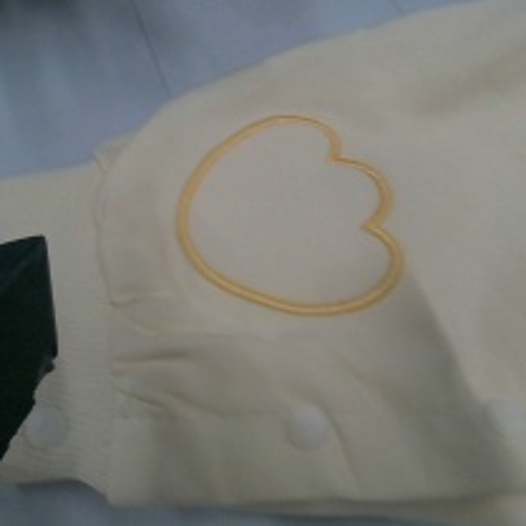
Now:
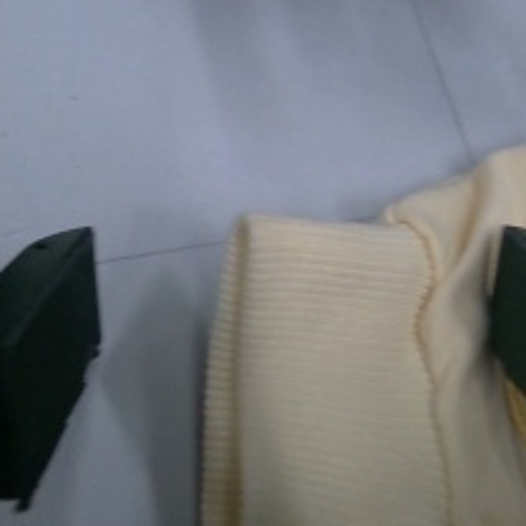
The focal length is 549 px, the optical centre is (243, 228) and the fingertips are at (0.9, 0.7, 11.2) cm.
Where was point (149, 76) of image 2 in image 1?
out of view
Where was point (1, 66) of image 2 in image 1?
out of view
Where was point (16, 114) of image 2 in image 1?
out of view
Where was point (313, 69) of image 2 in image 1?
[76, 87]
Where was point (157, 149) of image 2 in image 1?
out of view
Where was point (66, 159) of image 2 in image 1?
out of view
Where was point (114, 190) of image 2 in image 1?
out of view
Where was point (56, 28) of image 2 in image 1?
out of view
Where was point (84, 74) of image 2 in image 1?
out of view
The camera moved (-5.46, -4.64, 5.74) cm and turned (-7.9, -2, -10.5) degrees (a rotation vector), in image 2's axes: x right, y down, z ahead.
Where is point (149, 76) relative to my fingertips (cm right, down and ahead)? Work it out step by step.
In image 1: out of view, so can't triangulate
Depth by eye ~ 13.0 cm
Right of the camera = (x - centre x) * depth / focal length = (149 - 243) * 13.0 / 549 = -2.2 cm
Down from the camera = (y - centre y) * depth / focal length = (76 - 228) * 13.0 / 549 = -3.6 cm
From the fingertips = (right, down, depth) - fingertips = (-2.2, -3.6, 13.0) - (0.9, 0.7, 11.2) = (-3.1, -4.3, 1.8) cm
Between the fingers? no
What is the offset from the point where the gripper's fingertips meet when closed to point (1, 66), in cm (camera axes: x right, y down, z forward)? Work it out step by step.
In image 1: out of view, so can't triangulate
Depth by eye ~ 13.2 cm
Right of the camera = (x - centre x) * depth / focal length = (1 - 243) * 13.2 / 549 = -5.8 cm
Down from the camera = (y - centre y) * depth / focal length = (66 - 228) * 13.2 / 549 = -3.9 cm
From the fingertips = (right, down, depth) - fingertips = (-5.8, -3.9, 13.2) - (0.9, 0.7, 11.2) = (-6.7, -4.6, 2.0) cm
Between the fingers? no
